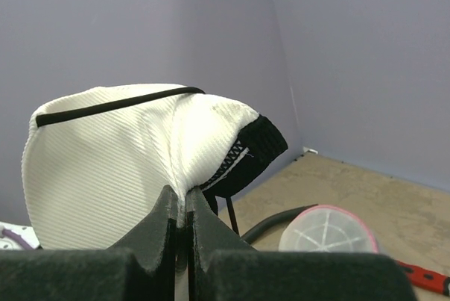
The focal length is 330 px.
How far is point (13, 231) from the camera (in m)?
0.42
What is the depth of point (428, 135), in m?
0.68
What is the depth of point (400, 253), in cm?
59.4
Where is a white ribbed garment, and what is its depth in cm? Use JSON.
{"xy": [101, 160], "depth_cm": 15.2}
